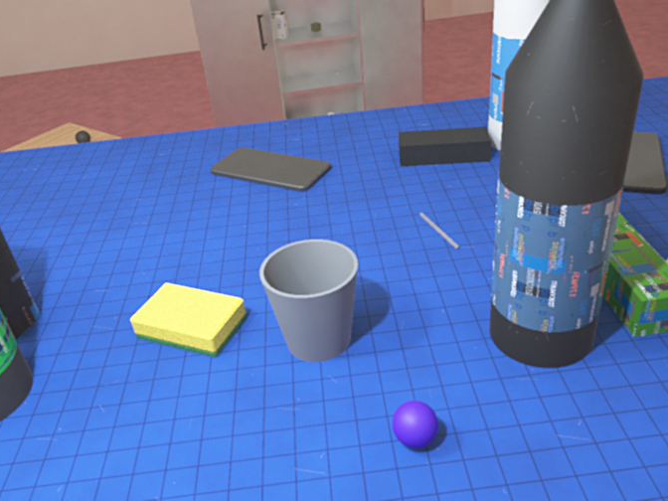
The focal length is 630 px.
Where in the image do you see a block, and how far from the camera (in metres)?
(444, 146), 0.815 metres

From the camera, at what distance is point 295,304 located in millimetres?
500

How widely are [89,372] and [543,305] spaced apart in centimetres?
39.1

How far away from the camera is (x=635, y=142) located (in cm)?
81.3

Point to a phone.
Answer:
[271,169]

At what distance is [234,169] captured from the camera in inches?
33.62

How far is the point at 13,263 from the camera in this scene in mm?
598

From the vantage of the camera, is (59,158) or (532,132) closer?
(532,132)

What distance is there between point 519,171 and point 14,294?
1.547 ft

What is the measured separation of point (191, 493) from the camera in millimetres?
452

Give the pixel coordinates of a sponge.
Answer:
(190, 319)

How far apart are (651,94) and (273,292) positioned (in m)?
0.744

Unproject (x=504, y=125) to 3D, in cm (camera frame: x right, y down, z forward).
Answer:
(11.9, -8.7, 44.1)

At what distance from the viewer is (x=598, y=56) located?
0.384m

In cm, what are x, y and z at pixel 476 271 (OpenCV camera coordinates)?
(14.3, 2.1, 63.3)

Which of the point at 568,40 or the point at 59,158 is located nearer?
the point at 568,40

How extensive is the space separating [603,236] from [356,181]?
0.404 m

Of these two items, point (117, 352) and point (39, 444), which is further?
point (117, 352)

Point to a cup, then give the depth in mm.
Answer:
(318, 314), 508 mm

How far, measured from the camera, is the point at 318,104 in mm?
2769

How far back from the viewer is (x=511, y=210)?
46.0 cm
